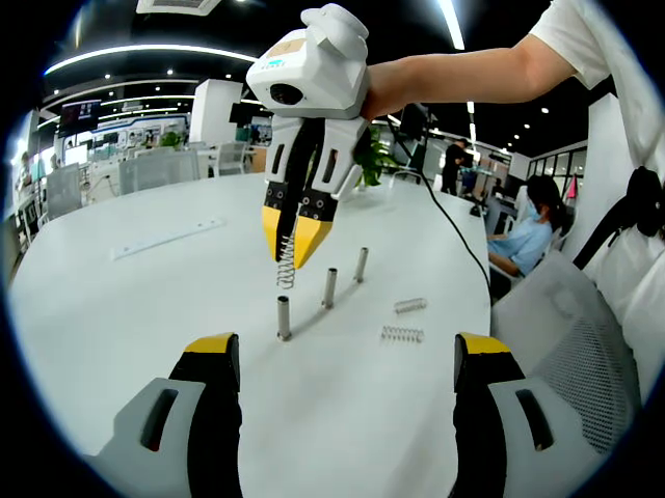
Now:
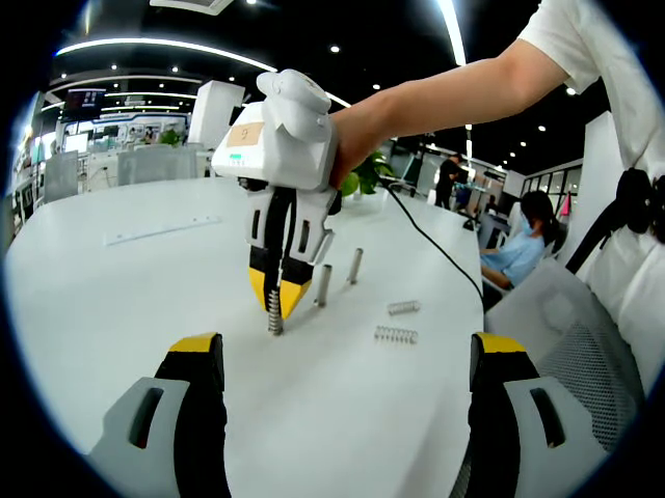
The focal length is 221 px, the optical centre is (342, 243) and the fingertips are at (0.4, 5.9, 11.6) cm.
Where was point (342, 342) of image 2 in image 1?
[349, 344]
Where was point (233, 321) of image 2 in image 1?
[243, 329]
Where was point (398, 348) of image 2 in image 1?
[404, 347]
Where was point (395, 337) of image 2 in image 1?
[401, 337]
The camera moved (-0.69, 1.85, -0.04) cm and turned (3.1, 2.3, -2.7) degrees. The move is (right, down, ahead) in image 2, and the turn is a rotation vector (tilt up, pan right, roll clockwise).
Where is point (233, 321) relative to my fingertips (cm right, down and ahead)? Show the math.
In image 1: (243, 329)
Lens distortion: large, but it has little effect on this depth
Corrected for the turn = (243, 329) rotated by (-3.1, -2.3, 2.7) degrees = (225, 340)
Parallax in y = 340 - 321 = 19 px
Pixels from centre = 340 - 243 = 97 px
Depth = (focal length * move down - pixels from centre * move ahead) / parallax = (221 * 1.85 - 97 * (-0.04)) / 19 = (408.85 - (-3.88)) / 19 = 412.73 / 19 = 21.7 cm
Right of the camera ~ -12.4 cm
Down from the camera ~ 8.8 cm
Offset = (right, down, depth) - fingertips = (-12.4, 8.8, 21.7) - (0.4, 5.9, 11.6) = (-12.8, 2.9, 10.1) cm
Between the fingers? no
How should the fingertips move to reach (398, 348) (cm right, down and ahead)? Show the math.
In image 1: (404, 347)
Lens distortion: too large to triangulate
Estimated depth ~ 23.5 cm
Right of the camera ~ 6.6 cm
Down from the camera ~ 12.4 cm
Offset = (right, down, depth) - fingertips = (6.6, 12.4, 23.5) - (0.4, 5.9, 11.6) = (6.2, 6.5, 11.9) cm
Between the fingers? no
